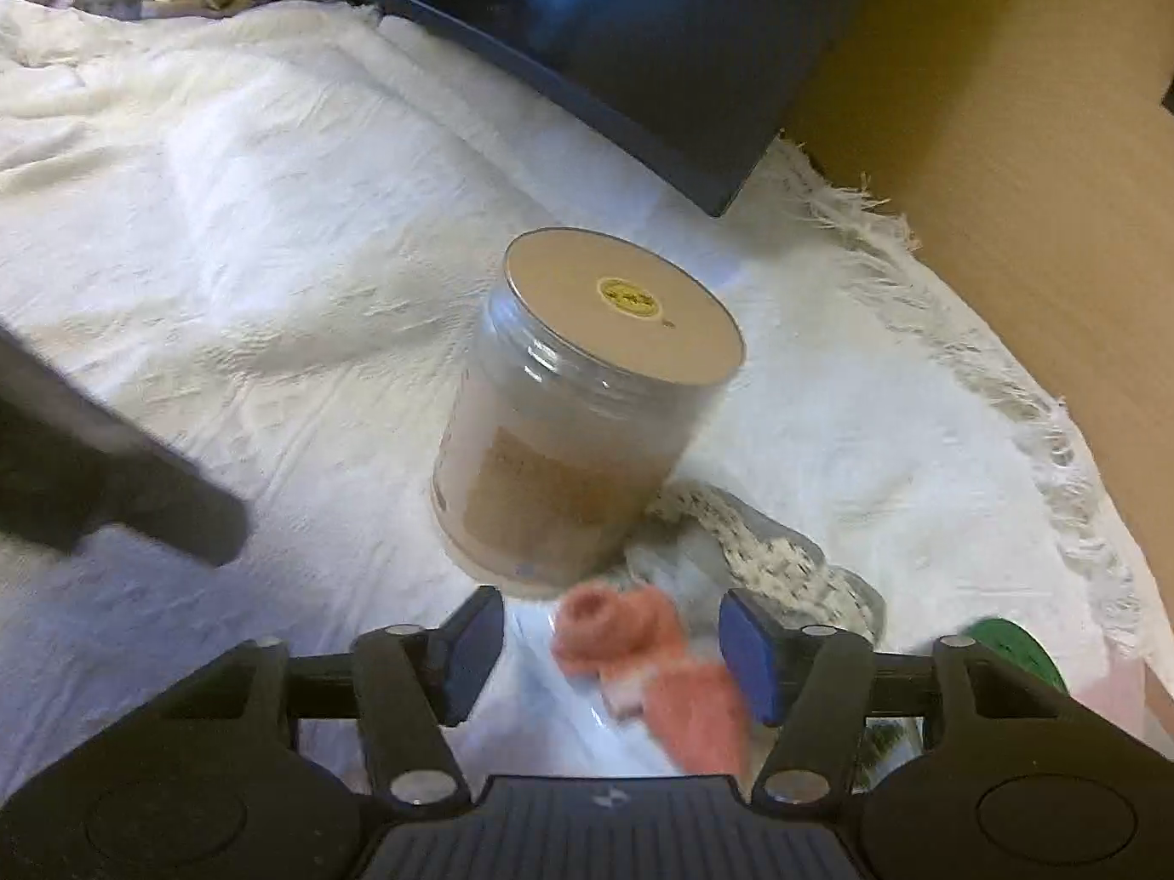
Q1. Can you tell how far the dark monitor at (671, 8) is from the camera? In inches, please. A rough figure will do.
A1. That's 11 in.

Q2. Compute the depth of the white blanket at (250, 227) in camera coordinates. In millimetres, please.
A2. Its depth is about 254 mm.

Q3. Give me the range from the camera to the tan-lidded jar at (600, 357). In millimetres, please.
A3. About 150 mm from the camera.

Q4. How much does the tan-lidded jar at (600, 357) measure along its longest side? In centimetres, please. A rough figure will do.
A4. Estimated 12 cm.

